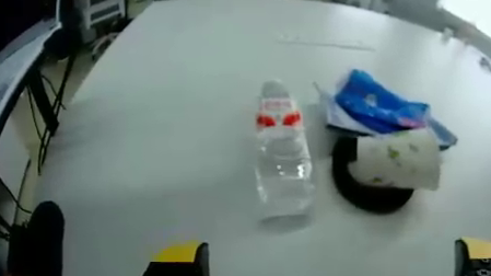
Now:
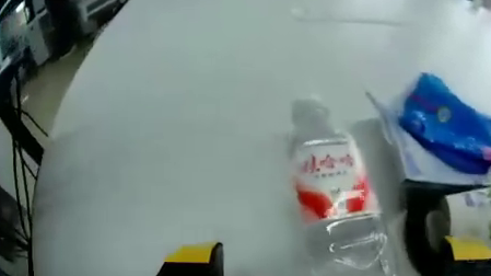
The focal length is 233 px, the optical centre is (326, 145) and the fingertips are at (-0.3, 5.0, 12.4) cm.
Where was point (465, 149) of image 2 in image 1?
[384, 118]
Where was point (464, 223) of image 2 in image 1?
[367, 147]
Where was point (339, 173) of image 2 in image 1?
[282, 109]
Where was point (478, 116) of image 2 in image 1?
[400, 99]
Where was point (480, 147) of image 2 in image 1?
[397, 117]
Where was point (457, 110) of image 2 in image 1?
[382, 95]
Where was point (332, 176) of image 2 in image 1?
[278, 110]
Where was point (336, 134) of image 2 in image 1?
[284, 93]
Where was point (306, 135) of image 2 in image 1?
[267, 94]
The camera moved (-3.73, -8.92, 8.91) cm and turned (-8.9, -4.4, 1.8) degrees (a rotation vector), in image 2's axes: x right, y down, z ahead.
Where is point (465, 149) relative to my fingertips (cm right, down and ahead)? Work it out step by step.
In image 1: (384, 118)
Lens distortion: large, but it mostly cancels out here
With the camera's turn undone = (384, 118) rotated by (8.9, 4.4, -1.8) degrees = (404, 77)
Parallax in y = 77 - 149 = -72 px
Pixels from centre = 77 - 145 = -68 px
Depth = (focal length · move down - pixels from centre · move ahead) / parallax = (233 · (-8.92) - (-68) · 8.91) / (-72) = (-2078.36 - (-605.88)) / (-72) = -1472.48 / (-72) = 20.5 cm
Right of the camera ≈ 14.1 cm
Down from the camera ≈ 0.4 cm
From the fingertips = (right, down, depth) - fingertips = (14.1, 0.4, 20.5) - (-0.3, 5.0, 12.4) = (14.4, -4.6, 8.1) cm
Is that point where the fingertips would close? no
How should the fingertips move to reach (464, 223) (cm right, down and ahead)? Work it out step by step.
In image 1: (367, 147)
Lens distortion: too large to triangulate
Depth by eye ≈ 13.3 cm
Right of the camera ≈ 9.5 cm
Down from the camera ≈ 5.4 cm
From the fingertips = (right, down, depth) - fingertips = (9.5, 5.4, 13.3) - (-0.3, 5.0, 12.4) = (9.8, 0.4, 0.9) cm
Is that point where the fingertips would close? no
